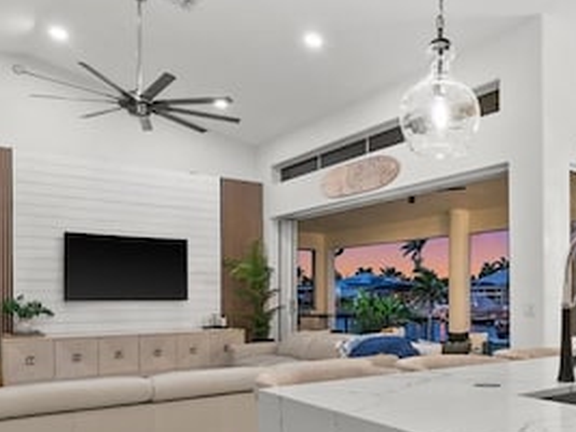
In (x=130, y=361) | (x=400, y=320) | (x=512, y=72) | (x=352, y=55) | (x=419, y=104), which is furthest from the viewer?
(x=400, y=320)

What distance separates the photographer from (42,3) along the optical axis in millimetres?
6539

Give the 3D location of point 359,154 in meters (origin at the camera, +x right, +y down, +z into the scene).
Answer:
(0.86, -0.68, 6.98)

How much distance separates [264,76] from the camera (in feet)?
22.7

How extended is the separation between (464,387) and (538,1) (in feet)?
11.5

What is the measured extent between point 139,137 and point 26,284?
221 centimetres

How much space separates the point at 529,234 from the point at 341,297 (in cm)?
816

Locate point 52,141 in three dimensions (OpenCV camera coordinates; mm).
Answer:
(-2553, -775, 7945)

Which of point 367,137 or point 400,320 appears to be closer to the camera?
point 367,137

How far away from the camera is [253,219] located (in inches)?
348

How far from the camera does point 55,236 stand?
25.6 ft

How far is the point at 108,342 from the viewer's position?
7326 millimetres

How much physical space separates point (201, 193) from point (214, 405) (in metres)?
5.14

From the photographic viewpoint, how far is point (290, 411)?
5.81ft

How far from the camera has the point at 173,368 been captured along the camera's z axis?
754 cm

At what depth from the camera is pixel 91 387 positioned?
11.0 ft

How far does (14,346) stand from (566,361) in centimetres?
629

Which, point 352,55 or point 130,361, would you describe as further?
point 130,361

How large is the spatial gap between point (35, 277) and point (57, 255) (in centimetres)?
33

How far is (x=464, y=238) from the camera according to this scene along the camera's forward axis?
372 inches

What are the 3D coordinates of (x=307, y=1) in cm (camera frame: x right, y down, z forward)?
(23, -170, 524)

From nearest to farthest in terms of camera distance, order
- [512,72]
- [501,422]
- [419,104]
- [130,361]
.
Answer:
1. [501,422]
2. [419,104]
3. [512,72]
4. [130,361]
